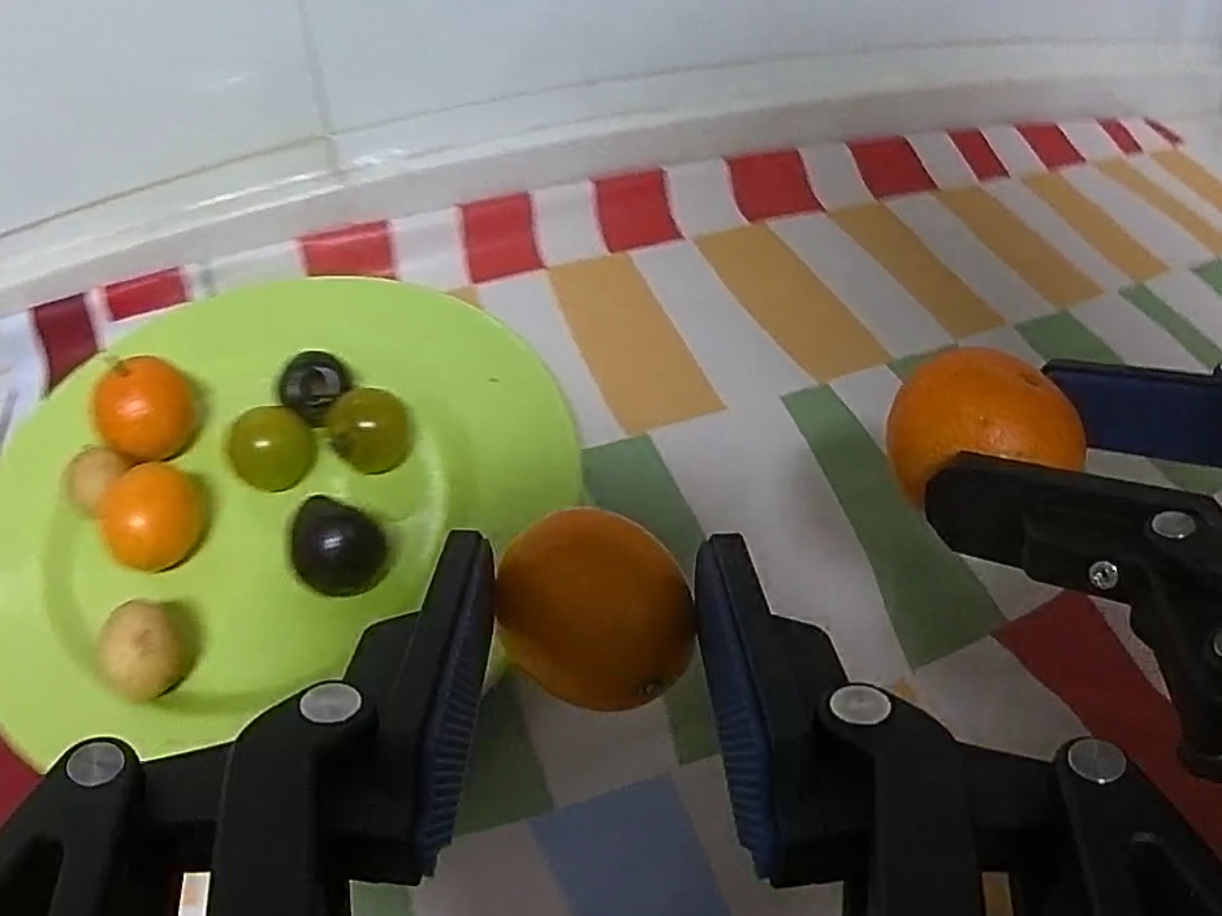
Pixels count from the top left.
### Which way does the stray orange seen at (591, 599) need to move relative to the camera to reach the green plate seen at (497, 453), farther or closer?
farther

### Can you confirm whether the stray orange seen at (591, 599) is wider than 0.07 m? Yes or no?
No.

